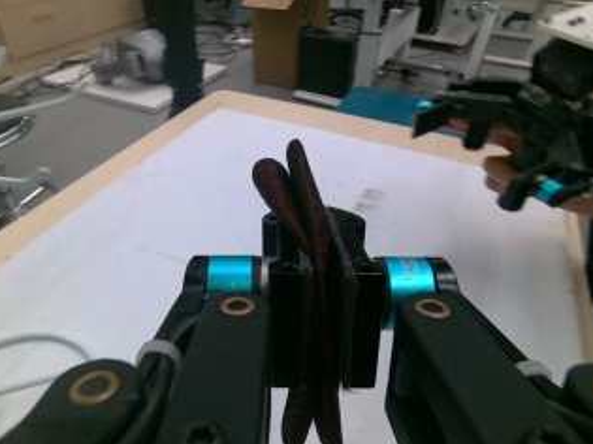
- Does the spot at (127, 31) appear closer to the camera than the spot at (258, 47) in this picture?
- No.
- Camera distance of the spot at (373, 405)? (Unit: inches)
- Around 11.7 inches.
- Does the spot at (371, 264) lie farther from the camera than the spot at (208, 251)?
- No.
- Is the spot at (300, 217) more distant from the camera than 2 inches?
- Yes.
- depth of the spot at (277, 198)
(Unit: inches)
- Around 3.8 inches.
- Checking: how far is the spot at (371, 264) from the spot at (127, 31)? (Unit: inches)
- Around 137.8 inches.
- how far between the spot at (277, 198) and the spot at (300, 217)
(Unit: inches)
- Around 0.3 inches.
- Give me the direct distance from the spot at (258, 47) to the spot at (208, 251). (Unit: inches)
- Around 85.1 inches.
